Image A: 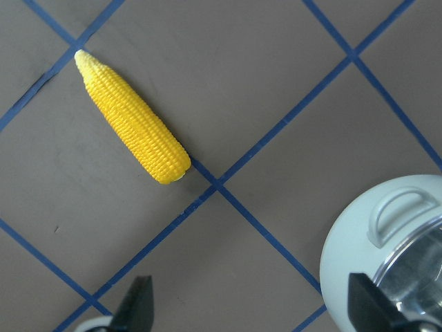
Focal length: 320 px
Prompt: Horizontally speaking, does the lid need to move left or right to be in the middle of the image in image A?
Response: Left

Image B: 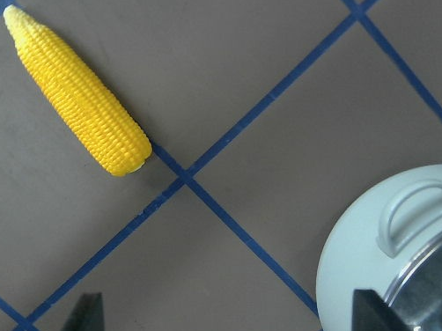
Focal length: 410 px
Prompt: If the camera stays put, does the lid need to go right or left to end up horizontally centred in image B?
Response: Left

